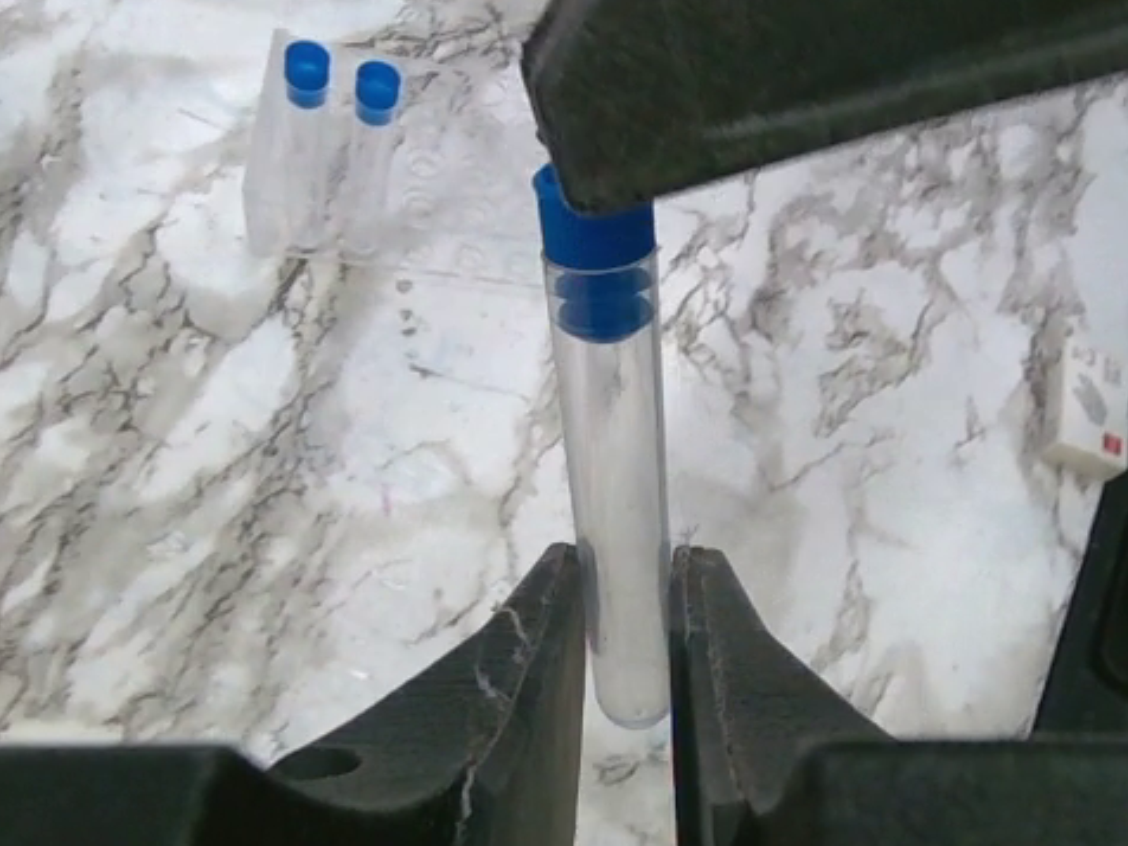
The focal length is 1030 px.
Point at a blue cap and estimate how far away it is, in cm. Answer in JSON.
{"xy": [304, 62], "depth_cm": 29.5}
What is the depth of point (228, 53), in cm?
39.5
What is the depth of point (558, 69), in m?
0.080
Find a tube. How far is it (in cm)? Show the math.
Pixel: (605, 356)
Opposite edges: (564, 450), (663, 439)
Size in the image = √((663 − 564)² + (450 − 439)²) = 100 px
Actual size ≈ 1.2 cm
Depth = focal length × actual size / size in the image = 1030 × 1.2 / 100 = 12.4 cm
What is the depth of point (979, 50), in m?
0.079
